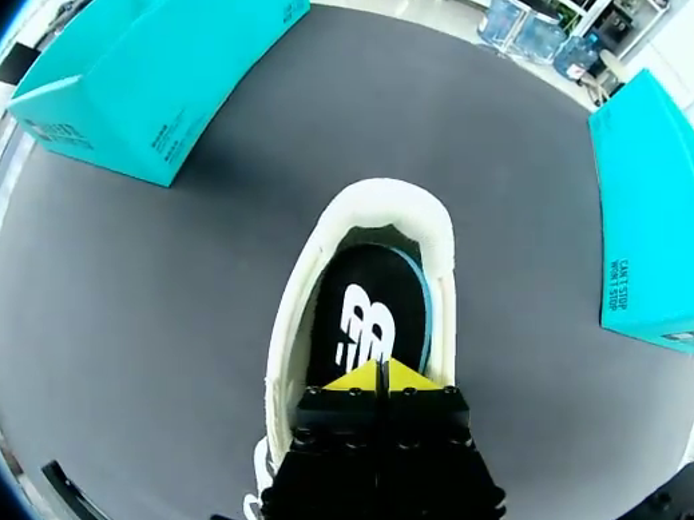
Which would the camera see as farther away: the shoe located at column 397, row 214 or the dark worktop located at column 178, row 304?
Farther: the dark worktop
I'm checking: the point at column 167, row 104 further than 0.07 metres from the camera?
Yes.
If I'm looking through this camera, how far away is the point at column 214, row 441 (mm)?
164 millimetres from the camera.
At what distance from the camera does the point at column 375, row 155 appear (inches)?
Looks like 8.6 inches.
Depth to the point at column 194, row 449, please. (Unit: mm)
About 161 millimetres from the camera.
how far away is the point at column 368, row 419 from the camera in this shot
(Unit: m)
About 0.068 metres.
